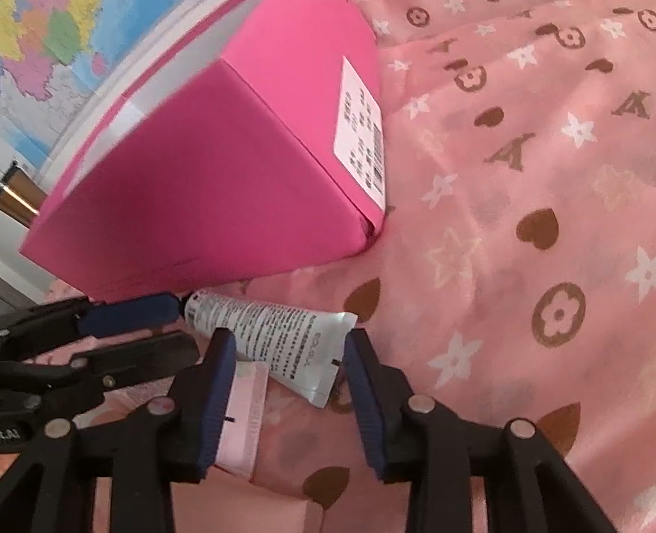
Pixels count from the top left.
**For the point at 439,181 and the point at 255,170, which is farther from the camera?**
the point at 439,181

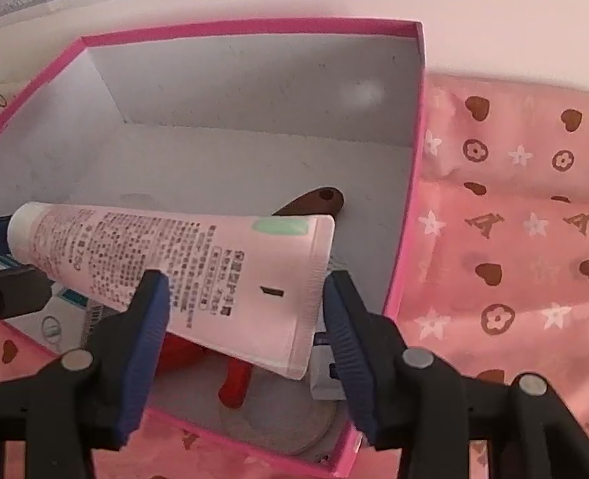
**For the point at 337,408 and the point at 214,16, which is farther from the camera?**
the point at 214,16

